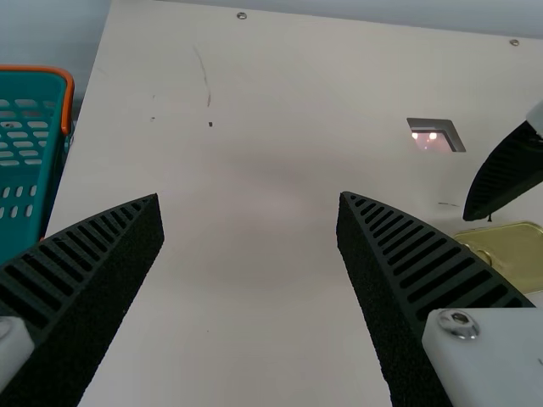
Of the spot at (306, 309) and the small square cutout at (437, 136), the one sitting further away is the small square cutout at (437, 136).
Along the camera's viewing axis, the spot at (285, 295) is 263 millimeters out.
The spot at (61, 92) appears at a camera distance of 373 millimeters.
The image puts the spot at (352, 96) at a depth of 404 millimeters.
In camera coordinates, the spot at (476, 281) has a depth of 81 millimeters.
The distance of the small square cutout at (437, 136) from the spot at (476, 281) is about 356 millimeters.
